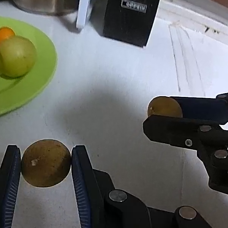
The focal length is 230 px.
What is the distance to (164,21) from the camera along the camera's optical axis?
0.524m

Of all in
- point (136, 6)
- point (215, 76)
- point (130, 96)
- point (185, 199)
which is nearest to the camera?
point (185, 199)

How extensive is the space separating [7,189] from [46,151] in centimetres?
4.0

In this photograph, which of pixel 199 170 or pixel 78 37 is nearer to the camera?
pixel 199 170

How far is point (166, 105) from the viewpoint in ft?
0.559

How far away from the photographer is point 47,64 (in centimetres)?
27.7

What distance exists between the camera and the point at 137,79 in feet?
1.105

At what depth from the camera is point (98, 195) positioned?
0.275 feet

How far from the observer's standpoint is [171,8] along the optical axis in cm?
51.7

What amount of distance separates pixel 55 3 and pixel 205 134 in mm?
375

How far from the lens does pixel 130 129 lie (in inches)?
10.61

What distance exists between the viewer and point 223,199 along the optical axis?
239mm

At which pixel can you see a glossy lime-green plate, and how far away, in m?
(10, 101), 0.224 m

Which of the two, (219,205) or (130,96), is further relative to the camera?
(130,96)

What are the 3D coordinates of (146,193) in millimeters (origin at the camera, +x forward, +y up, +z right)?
(221, -77, 35)

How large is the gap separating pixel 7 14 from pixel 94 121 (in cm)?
28.6

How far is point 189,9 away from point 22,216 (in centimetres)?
55.3

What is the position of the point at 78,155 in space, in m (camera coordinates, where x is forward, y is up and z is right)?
(0.111, -0.020, -0.016)
